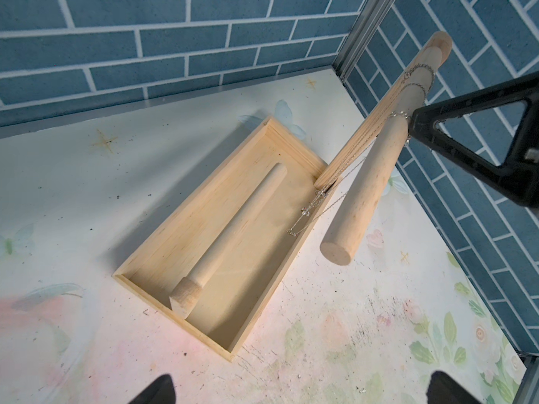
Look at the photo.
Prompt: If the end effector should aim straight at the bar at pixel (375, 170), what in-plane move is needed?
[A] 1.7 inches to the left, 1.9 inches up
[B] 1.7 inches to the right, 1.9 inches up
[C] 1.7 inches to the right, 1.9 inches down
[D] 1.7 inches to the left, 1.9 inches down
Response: [B] 1.7 inches to the right, 1.9 inches up

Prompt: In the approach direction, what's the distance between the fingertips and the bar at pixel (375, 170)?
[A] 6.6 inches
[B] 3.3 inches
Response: [B] 3.3 inches

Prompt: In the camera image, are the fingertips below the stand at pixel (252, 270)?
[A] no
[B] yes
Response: [B] yes

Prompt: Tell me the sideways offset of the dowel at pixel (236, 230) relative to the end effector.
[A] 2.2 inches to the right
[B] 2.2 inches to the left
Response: [B] 2.2 inches to the left

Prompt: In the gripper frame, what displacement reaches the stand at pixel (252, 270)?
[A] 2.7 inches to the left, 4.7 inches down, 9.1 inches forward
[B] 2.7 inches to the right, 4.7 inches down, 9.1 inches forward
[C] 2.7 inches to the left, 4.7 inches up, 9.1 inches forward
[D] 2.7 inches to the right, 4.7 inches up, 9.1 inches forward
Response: [A] 2.7 inches to the left, 4.7 inches down, 9.1 inches forward

